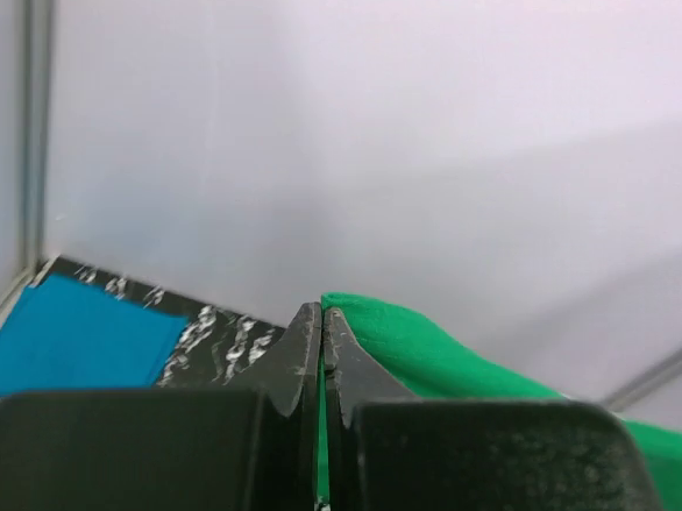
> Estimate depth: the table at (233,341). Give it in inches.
The table at (233,341) sits about 31.4 in away.
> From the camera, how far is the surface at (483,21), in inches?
Estimated at 20.6 in.
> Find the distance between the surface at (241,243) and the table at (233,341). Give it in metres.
approx 0.183 m
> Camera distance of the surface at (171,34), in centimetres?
Looks like 53.6 cm.
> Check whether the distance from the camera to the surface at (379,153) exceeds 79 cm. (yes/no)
No.
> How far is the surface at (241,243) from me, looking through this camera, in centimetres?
The surface at (241,243) sits about 74.2 cm away.
